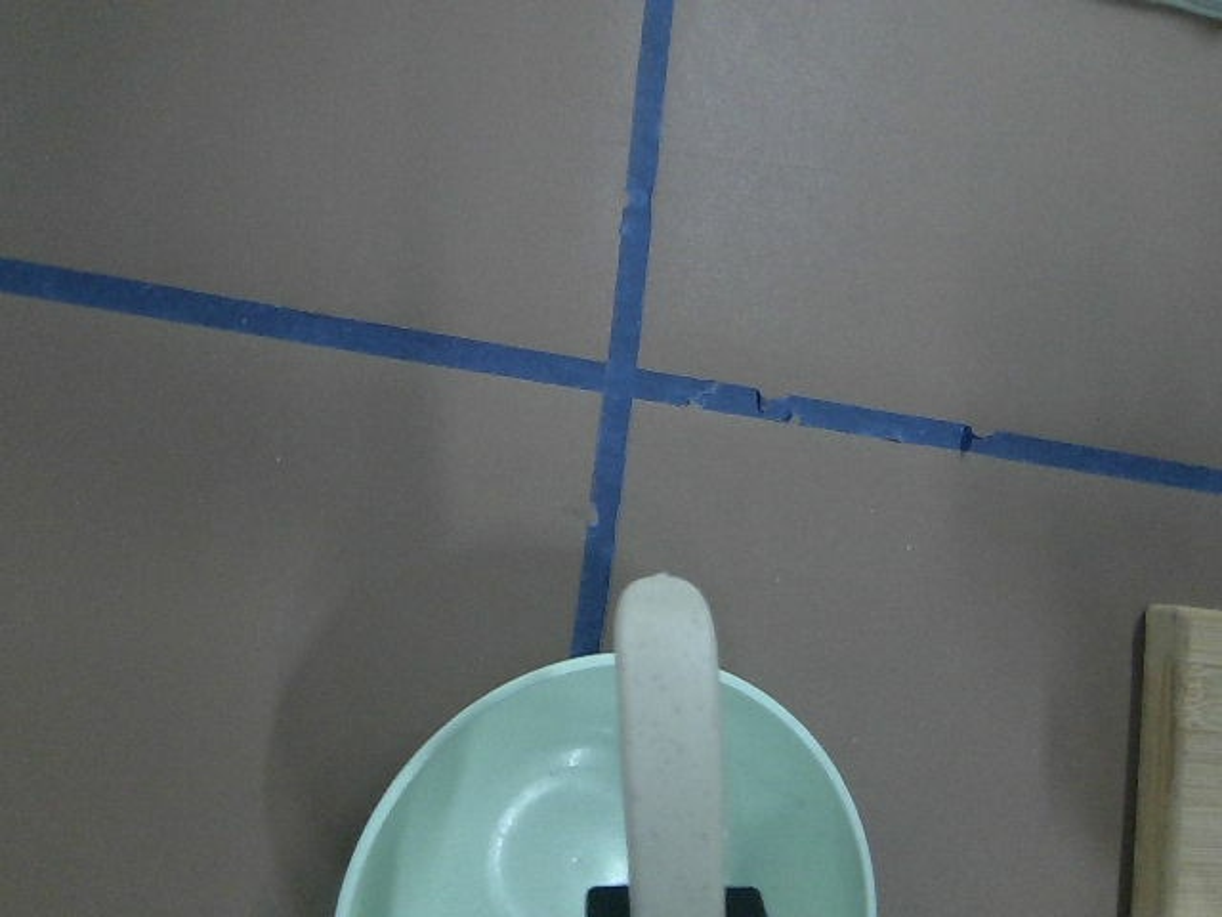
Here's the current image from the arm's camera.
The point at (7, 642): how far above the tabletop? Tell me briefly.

The point at (7, 642) is 0.0 cm above the tabletop.

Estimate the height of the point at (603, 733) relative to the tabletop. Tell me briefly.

Measured up from the tabletop, the point at (603, 733) is at 1.7 cm.

